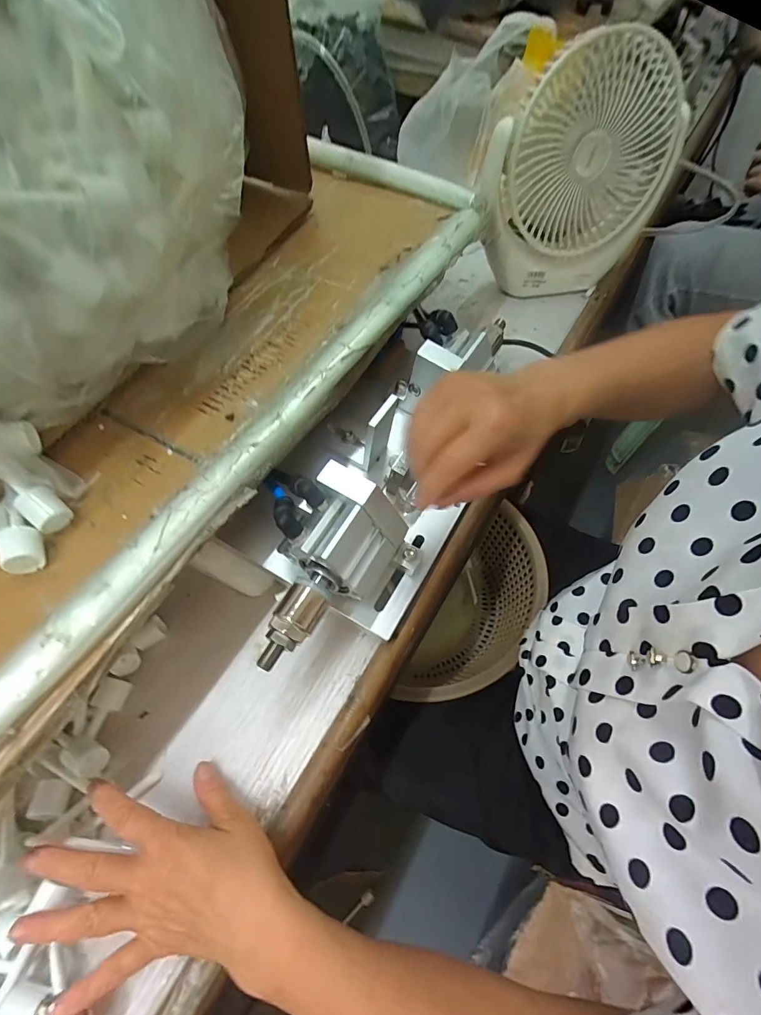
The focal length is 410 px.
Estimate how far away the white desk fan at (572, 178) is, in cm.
42.1
